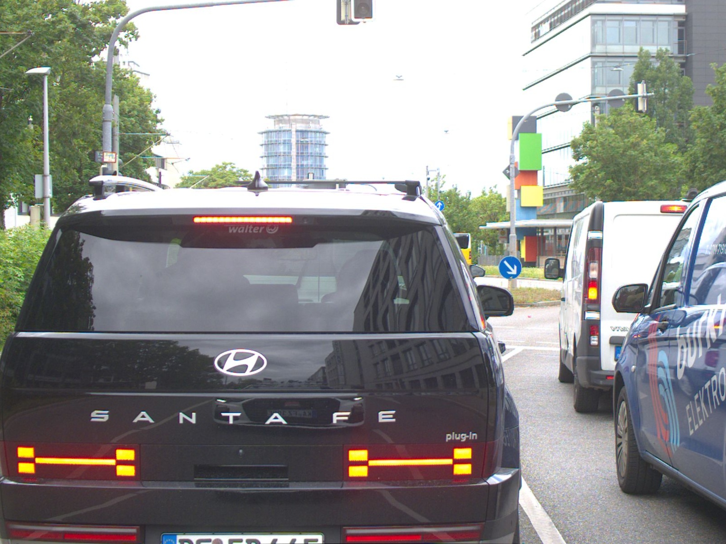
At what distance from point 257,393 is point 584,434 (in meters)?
7.83

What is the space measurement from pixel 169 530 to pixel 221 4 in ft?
80.2

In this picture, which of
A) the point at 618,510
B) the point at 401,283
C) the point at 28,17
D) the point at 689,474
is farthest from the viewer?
the point at 28,17

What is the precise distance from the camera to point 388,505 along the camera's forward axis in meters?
4.87

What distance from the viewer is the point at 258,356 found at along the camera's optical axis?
191 inches

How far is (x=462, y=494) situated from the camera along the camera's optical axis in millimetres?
4908

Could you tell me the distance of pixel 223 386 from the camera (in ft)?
15.8

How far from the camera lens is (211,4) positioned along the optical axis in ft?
93.9

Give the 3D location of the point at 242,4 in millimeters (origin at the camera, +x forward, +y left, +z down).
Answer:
(28544, 2224, -4874)

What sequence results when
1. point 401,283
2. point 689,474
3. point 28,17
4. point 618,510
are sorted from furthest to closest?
point 28,17 > point 618,510 > point 689,474 > point 401,283

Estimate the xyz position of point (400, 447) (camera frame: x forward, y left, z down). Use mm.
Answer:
(4809, -116, 538)

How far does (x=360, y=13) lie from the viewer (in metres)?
28.2

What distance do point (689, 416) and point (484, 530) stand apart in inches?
127

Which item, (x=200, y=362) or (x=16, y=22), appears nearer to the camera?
(x=200, y=362)

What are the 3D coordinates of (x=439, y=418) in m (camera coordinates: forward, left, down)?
(4.99, -0.25, 0.47)

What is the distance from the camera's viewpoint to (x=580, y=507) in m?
9.11

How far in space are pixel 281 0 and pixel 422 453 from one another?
24167 millimetres

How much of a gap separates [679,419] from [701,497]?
431 mm

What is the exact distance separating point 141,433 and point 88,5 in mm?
49710

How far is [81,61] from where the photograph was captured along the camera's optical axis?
189ft

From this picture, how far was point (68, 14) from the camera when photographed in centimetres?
4987

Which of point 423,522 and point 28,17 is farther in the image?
point 28,17

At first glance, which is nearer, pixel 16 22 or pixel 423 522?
pixel 423 522
